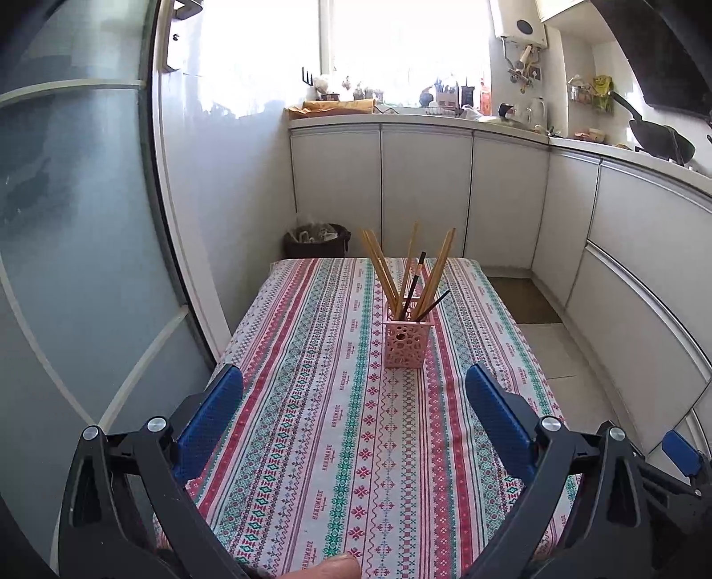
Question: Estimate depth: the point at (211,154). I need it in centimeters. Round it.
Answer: About 55 centimeters

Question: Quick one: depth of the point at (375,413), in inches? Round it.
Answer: About 15 inches

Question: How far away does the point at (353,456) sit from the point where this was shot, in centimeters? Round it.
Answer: About 32 centimeters

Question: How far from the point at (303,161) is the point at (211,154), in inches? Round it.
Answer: About 25 inches

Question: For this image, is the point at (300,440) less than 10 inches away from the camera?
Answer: No

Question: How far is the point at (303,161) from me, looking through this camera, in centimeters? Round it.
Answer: About 112 centimeters

